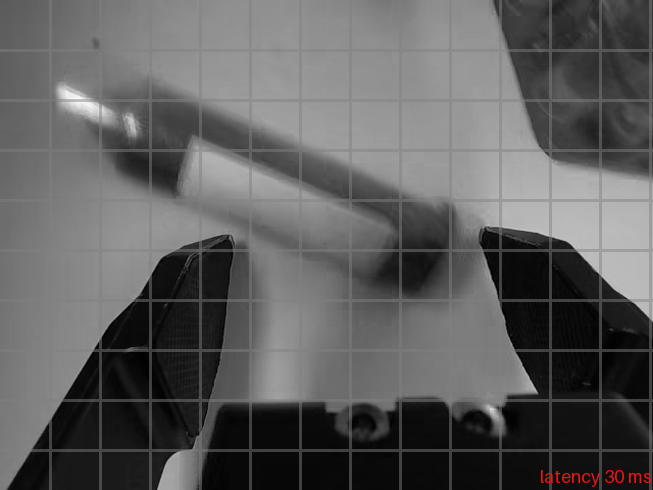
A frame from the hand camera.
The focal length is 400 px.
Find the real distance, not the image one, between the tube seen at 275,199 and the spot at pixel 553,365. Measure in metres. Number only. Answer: 0.079
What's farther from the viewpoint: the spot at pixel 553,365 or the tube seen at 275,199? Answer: tube seen at 275,199
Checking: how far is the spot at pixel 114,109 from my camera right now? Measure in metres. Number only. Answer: 0.107
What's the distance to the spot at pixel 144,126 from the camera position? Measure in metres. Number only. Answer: 0.109
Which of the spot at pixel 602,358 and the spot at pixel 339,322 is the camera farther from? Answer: spot at pixel 339,322
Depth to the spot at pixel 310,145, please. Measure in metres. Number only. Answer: 0.124
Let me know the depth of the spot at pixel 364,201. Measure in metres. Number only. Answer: 0.123
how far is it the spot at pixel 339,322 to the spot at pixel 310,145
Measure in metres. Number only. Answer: 0.054
